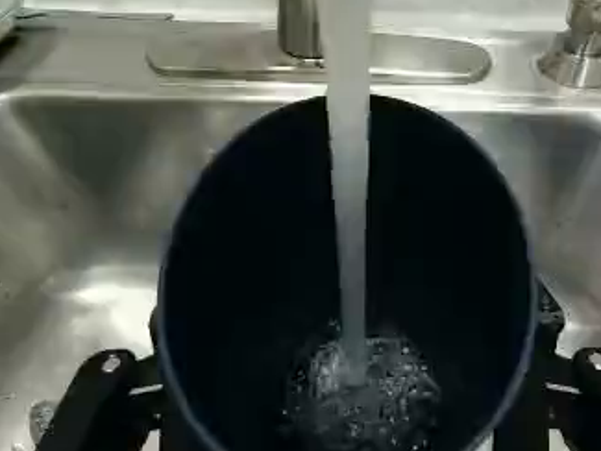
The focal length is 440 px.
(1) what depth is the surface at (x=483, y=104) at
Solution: approx. 28.3 centimetres
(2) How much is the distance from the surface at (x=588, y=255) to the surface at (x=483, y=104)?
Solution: approx. 15.3 centimetres
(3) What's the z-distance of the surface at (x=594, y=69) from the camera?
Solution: approx. 27.9 centimetres
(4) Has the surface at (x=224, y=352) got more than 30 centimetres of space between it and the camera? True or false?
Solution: false
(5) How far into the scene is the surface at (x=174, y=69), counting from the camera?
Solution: approx. 32.7 centimetres
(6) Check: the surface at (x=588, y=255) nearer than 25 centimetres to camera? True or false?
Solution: false
